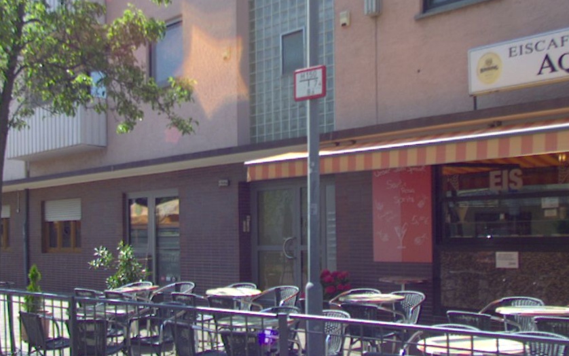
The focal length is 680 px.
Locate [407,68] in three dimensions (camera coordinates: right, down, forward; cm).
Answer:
(183, -159, 1062)

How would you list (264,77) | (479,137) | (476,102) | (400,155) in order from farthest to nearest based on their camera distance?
(264,77), (476,102), (400,155), (479,137)

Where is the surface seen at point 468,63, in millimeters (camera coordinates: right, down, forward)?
(2553, -1542, 9993)

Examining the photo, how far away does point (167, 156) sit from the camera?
12.9 m

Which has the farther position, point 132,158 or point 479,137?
point 132,158

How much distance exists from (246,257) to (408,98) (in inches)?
169

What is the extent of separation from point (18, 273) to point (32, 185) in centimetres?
269

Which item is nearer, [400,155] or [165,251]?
[400,155]

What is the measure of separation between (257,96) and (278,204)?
2.16 metres

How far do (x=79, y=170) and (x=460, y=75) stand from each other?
343 inches

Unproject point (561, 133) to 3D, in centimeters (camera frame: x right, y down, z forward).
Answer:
(272, -41, 711)

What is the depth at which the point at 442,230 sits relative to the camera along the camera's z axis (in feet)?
32.8

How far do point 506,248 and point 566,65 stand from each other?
2.45 m

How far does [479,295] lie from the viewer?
968cm

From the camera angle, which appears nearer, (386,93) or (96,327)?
(96,327)

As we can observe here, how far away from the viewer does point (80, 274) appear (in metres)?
16.1

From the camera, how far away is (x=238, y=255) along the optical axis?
12691 mm

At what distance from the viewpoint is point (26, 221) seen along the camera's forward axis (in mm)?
17910

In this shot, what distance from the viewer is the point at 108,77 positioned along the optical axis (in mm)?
7228

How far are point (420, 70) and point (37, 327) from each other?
664cm

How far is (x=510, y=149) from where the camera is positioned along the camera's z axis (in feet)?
24.3

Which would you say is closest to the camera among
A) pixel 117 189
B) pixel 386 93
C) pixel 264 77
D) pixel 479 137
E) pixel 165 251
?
pixel 479 137

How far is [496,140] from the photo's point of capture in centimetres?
752
